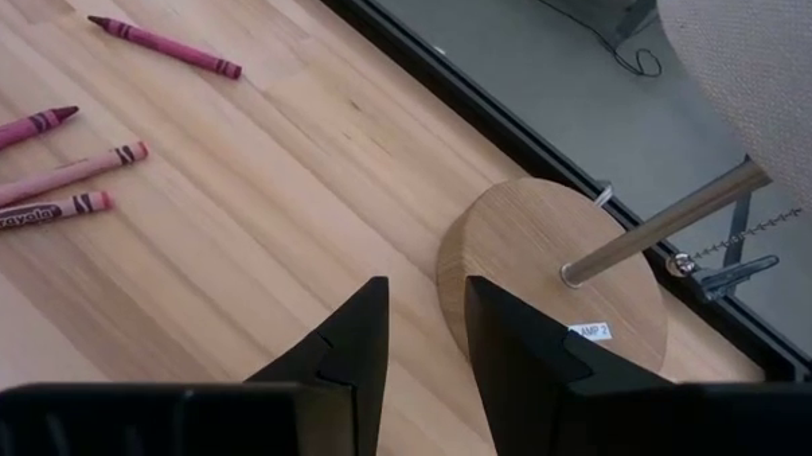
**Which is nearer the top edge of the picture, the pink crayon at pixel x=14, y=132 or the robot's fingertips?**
the pink crayon at pixel x=14, y=132

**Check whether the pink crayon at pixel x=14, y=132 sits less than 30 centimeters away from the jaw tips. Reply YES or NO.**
YES

